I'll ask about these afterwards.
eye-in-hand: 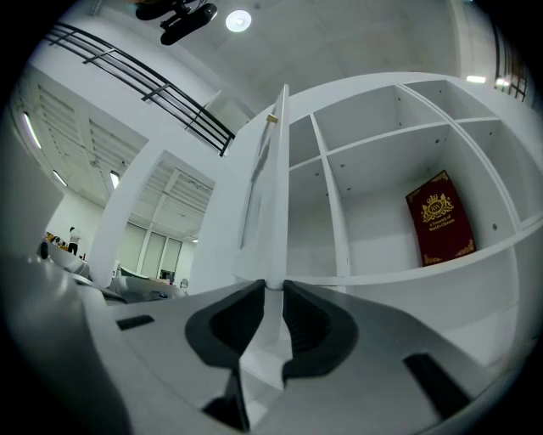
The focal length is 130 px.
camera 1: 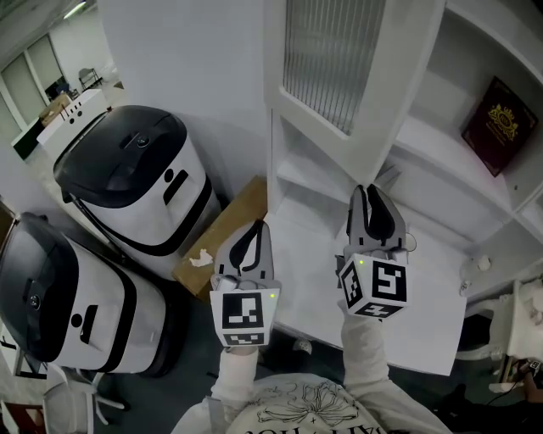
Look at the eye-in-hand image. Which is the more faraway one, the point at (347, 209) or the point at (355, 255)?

The point at (347, 209)

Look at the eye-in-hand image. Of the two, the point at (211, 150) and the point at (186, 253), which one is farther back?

The point at (186, 253)

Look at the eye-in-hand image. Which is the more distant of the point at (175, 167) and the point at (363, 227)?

The point at (175, 167)

